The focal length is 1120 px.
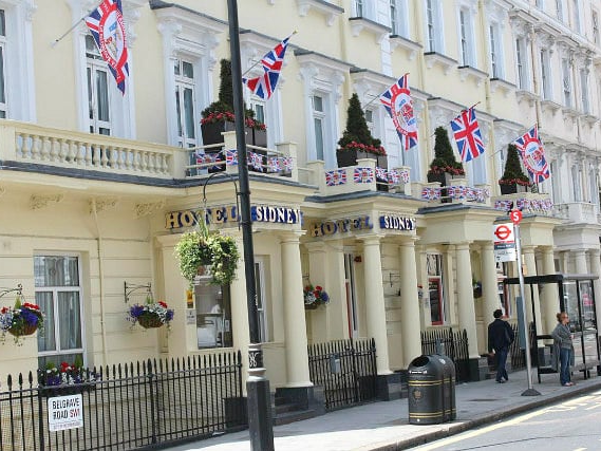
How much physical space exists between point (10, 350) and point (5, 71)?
14.2 ft

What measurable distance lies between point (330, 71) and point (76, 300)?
9.96m

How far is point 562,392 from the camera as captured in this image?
24205 mm

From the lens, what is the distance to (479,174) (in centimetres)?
3432

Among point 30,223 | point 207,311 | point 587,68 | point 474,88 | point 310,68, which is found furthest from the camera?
point 587,68

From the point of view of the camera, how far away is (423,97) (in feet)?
100

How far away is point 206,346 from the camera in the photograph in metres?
21.3

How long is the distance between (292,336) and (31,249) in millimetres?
5686

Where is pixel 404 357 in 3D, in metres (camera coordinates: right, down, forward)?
(2.43, 3.10, 26.24)

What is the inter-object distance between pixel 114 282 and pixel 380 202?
721cm

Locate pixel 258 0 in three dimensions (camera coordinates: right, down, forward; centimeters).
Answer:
(-90, -482, 2393)

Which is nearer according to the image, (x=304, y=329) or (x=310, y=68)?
(x=304, y=329)

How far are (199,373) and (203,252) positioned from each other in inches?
88.5

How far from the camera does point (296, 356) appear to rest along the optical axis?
2131 cm

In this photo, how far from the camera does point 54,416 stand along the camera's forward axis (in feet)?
50.2

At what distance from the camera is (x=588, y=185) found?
43038 millimetres

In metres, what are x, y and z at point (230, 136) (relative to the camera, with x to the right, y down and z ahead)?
(-1.23, -1.56, 19.72)

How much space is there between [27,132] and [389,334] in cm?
1382

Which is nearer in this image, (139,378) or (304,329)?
(139,378)

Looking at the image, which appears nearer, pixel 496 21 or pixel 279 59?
pixel 279 59

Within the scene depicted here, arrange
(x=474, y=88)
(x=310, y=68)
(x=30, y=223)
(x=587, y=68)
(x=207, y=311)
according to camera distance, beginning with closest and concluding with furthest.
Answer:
1. (x=30, y=223)
2. (x=207, y=311)
3. (x=310, y=68)
4. (x=474, y=88)
5. (x=587, y=68)

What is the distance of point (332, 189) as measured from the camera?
24.6m

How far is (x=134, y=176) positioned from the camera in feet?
60.8
